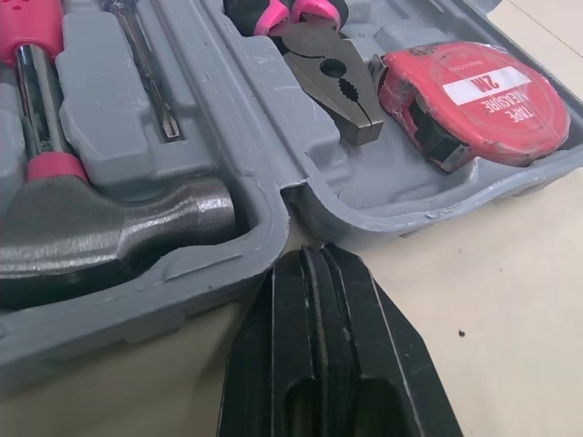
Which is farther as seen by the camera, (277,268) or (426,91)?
(426,91)

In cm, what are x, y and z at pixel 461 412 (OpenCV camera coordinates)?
(4.1, 4.7, 8.6)

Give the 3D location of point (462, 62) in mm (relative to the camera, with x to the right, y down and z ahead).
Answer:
(61, -56, 128)

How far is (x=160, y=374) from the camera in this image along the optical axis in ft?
0.260

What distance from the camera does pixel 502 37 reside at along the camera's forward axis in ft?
0.486

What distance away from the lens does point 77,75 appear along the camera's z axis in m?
0.100

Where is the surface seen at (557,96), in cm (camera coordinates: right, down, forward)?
(9.5, -4.4, 12.7)

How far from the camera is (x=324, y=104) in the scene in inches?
4.50

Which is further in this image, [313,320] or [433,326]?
[433,326]

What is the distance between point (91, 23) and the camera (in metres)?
0.112

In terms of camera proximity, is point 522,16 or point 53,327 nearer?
point 53,327

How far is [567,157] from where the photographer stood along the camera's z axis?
0.115m

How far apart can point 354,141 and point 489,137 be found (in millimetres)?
41

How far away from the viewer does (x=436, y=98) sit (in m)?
0.115

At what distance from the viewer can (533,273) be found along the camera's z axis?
0.369 ft

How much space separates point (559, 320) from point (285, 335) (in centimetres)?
9.2

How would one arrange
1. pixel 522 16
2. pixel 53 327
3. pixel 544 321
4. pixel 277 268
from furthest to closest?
pixel 522 16, pixel 544 321, pixel 277 268, pixel 53 327

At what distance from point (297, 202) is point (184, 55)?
5.9 centimetres

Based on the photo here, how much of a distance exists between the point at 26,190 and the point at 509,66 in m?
0.156

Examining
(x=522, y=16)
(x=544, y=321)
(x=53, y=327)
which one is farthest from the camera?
(x=522, y=16)

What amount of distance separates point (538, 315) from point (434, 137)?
62 mm

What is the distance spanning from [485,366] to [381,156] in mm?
68

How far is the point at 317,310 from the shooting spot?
2.67 inches
